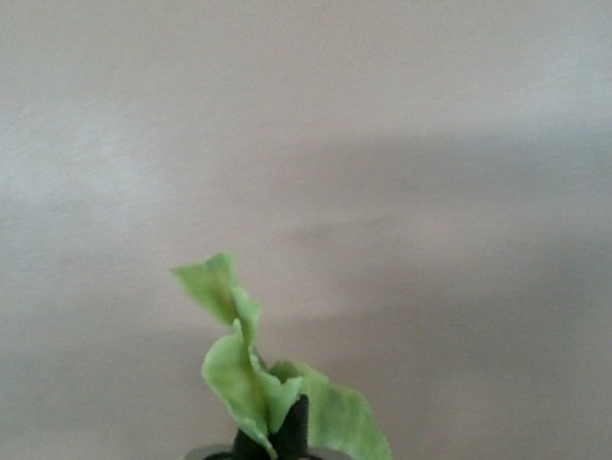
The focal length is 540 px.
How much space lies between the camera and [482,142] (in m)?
0.24

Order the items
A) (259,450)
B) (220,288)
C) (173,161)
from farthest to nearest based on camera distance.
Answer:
1. (173,161)
2. (220,288)
3. (259,450)

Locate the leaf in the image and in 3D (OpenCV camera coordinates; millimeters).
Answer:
(256, 384), at (-13, 42, 146)

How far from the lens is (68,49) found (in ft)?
0.76

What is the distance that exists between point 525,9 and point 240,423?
0.700ft

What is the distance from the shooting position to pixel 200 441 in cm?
25.4

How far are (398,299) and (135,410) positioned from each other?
0.13 meters

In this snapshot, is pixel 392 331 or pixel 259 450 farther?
pixel 392 331

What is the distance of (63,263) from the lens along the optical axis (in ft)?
0.79

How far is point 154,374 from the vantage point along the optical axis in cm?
24.9

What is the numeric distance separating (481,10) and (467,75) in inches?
1.13

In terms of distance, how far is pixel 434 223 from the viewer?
0.25m

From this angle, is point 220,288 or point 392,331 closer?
point 220,288

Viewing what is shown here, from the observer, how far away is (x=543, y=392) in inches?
10.24

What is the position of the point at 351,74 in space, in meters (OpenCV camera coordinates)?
(0.020, -0.069, 0.238)

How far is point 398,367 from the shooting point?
0.836 ft

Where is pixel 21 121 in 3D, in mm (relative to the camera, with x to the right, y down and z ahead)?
(-123, -47, 233)

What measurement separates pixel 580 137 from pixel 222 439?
0.722 feet
